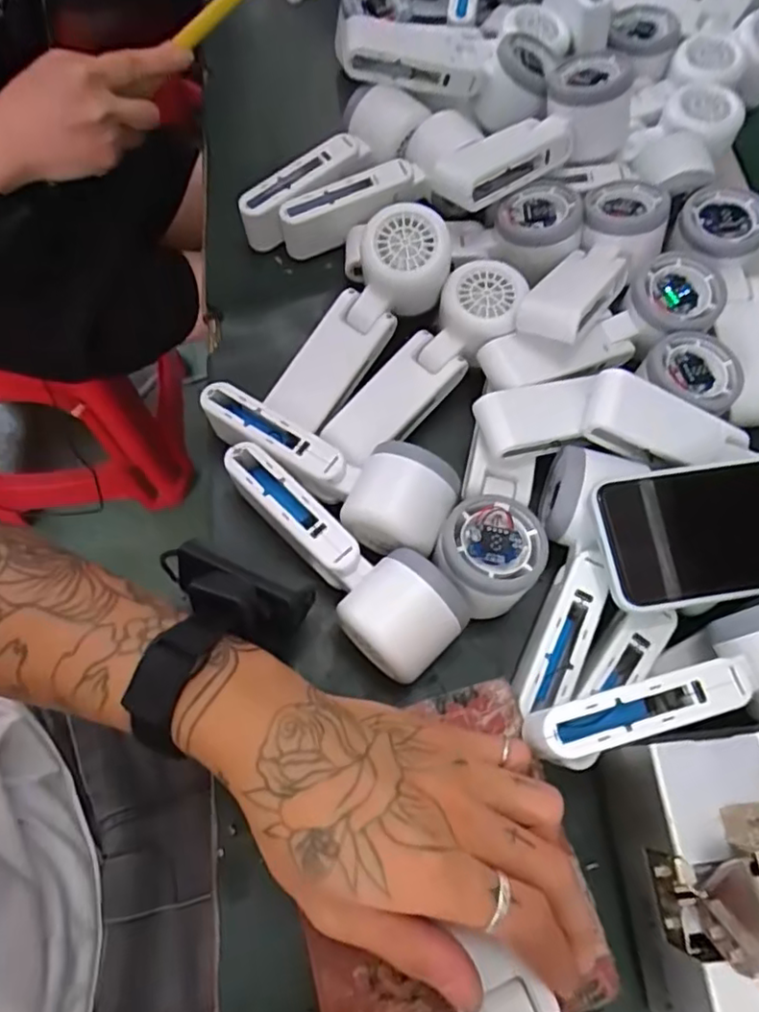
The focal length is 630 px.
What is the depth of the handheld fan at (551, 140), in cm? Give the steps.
Opposite edges: (427, 176), (629, 94)
True size: about 15.7 cm
Apparent size = sqrt((629 - 427)^2 + (176 - 94)^2) = 218 px
Distance from the camera = focal length * true size / apparent size = 630 * 15.7 / 218 = 45.4 cm
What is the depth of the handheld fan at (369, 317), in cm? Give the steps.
Opposite edges: (428, 207), (307, 431)
True size: about 16.5 cm
Apparent size = sqrt((428 - 307)^2 + (431 - 207)^2) = 255 px
Distance from the camera = focal length * true size / apparent size = 630 * 16.5 / 255 = 40.8 cm
